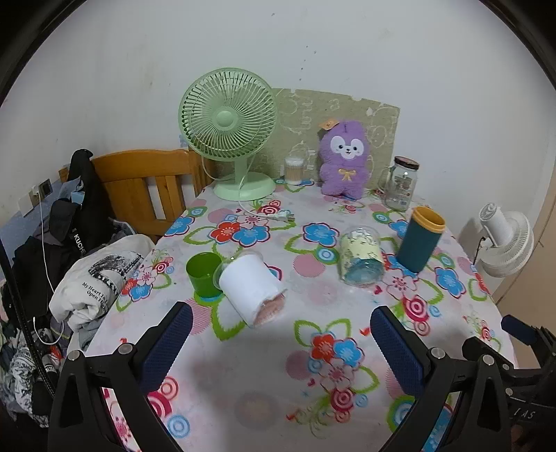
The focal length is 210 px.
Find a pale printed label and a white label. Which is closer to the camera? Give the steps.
Pale printed label: at (361, 257), depth ≈ 28.4 cm
White label: at (253, 289), depth ≈ 23.7 cm
Depths: 23.7 < 28.4
Closer to the camera: white label
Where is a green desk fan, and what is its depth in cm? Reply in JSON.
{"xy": [229, 129], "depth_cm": 38.6}
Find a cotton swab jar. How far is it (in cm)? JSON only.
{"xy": [294, 170], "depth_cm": 59.6}
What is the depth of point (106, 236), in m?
0.698
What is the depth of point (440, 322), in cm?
25.0
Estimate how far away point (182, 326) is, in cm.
9.5
